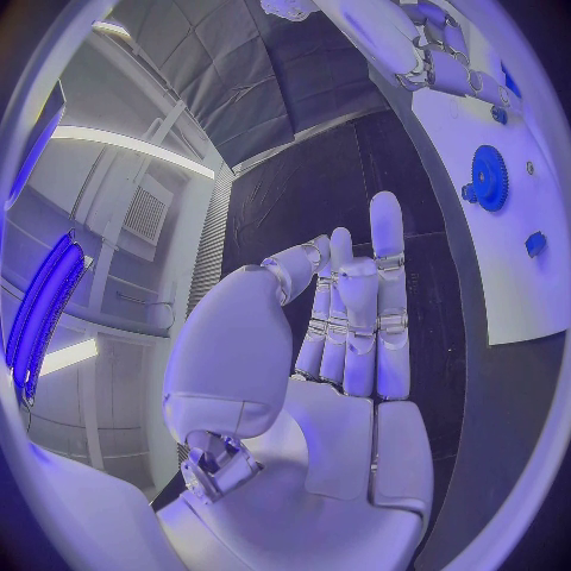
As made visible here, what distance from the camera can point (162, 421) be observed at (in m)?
1.05

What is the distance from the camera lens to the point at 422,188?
577 mm

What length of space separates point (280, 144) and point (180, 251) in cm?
141.2

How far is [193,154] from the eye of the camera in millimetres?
1830

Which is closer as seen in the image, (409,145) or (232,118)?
(409,145)

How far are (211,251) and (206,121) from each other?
2.700 feet

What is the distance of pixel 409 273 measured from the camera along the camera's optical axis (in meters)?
0.56

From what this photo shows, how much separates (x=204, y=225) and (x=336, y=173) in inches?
49.39

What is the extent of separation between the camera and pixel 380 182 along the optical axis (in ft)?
2.27

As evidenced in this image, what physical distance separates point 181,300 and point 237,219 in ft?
2.88

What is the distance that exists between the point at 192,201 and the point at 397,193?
6.928ft

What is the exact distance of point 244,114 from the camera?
85.6 centimetres

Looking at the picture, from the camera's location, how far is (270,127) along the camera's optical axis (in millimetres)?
952

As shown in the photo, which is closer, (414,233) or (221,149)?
(414,233)

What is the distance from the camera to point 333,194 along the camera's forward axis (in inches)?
31.76

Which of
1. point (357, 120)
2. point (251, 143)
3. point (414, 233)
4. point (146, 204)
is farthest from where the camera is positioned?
point (146, 204)

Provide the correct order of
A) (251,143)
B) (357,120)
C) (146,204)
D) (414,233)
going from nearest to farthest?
(414,233) → (357,120) → (251,143) → (146,204)

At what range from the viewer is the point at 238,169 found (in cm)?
131.7

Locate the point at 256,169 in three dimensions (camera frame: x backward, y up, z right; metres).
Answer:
(-1.181, 0.766, -0.253)

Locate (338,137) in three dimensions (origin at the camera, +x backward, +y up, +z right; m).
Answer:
(-0.863, 0.783, 0.333)

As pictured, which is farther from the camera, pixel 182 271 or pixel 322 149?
pixel 182 271

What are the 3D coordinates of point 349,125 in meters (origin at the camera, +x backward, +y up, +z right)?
(-0.840, 0.865, 0.413)

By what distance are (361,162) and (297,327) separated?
2.633 feet
